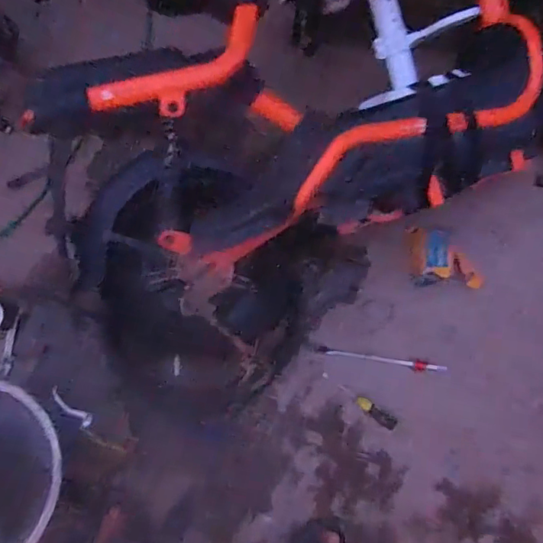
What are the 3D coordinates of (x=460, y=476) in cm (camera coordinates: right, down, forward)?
(39.6, 43.0, 106.6)

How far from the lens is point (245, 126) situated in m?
0.916

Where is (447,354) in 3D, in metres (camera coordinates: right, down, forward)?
(0.394, 0.185, 1.118)

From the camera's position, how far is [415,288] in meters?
1.128

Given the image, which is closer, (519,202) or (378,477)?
(378,477)

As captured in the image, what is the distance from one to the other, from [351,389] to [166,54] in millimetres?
791

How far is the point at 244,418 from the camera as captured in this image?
1.146 meters

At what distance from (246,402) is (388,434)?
32.0cm

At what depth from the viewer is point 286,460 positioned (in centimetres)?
113.1

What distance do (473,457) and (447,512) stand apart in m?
0.125

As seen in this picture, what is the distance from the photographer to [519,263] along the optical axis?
4.223 feet

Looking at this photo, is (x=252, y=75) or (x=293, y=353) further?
(x=293, y=353)

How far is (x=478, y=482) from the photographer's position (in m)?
1.053

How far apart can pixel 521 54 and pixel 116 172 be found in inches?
30.96

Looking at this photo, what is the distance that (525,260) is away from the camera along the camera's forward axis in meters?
1.273

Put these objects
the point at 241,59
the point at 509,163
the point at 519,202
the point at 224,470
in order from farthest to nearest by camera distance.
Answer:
the point at 519,202
the point at 224,470
the point at 509,163
the point at 241,59

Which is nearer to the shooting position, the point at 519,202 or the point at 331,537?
the point at 331,537

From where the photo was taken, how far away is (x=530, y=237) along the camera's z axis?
1.262 metres

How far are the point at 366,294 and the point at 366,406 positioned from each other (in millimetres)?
247

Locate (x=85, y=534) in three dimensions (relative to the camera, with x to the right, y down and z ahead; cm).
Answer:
(-39.7, 56.1, 112.9)

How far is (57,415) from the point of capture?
114.7cm

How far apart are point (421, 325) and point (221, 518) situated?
0.600 meters

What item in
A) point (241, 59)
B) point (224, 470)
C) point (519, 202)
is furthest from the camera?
point (519, 202)
